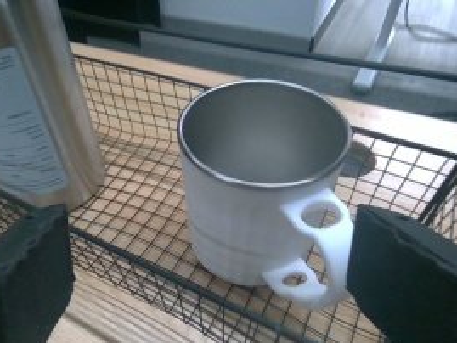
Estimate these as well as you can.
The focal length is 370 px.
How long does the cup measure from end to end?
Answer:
118 mm
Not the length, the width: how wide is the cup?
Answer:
73 mm
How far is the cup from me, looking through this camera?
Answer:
233 mm
